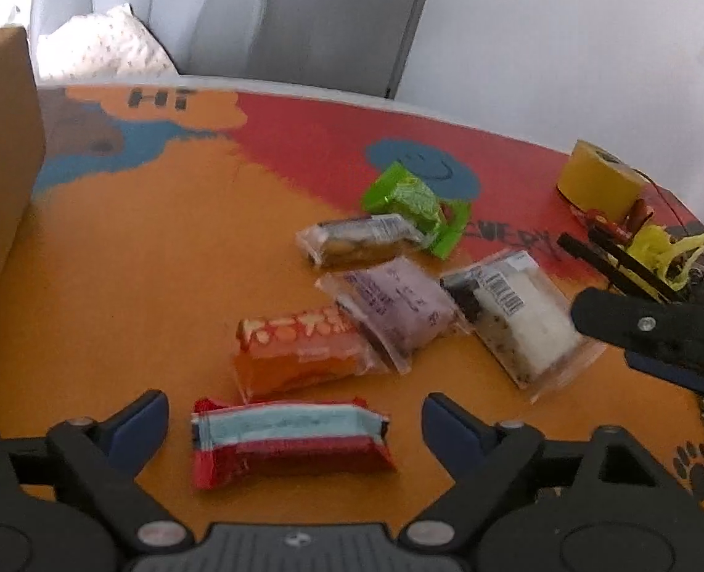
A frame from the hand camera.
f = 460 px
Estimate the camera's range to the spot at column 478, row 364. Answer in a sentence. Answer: From the viewpoint of this photo, the spot at column 478, row 364 is 0.210 meters away.
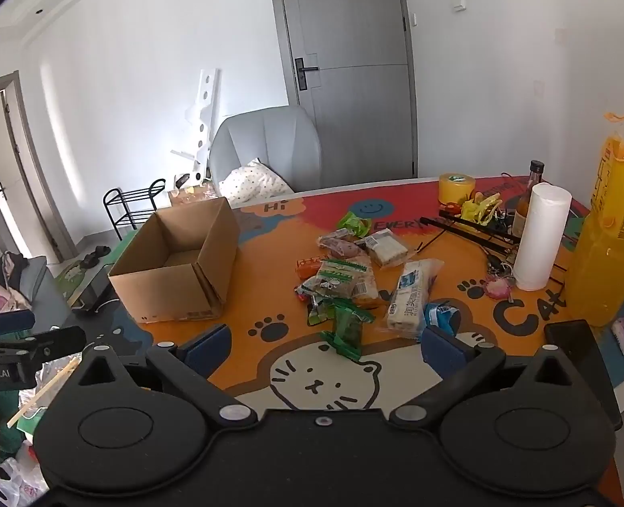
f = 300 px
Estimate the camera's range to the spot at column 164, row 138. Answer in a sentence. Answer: From the viewpoint of this photo, the spot at column 164, row 138 is 1.963 meters away.
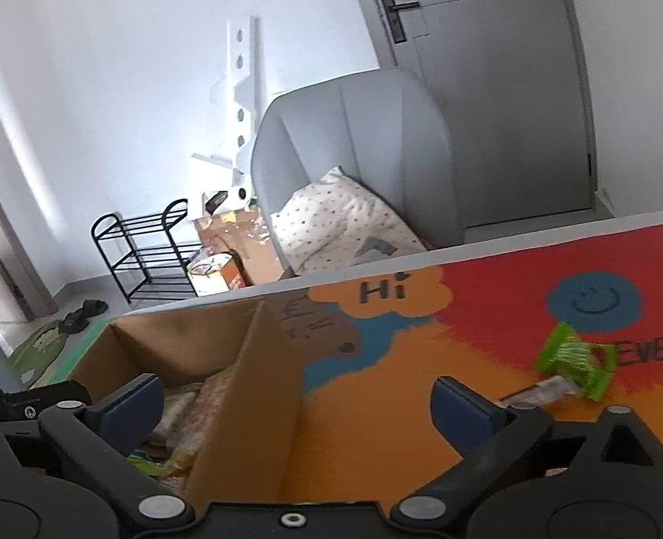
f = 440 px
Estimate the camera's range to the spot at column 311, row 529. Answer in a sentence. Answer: From the viewpoint of this photo, the spot at column 311, row 529 is 0.053 meters away.
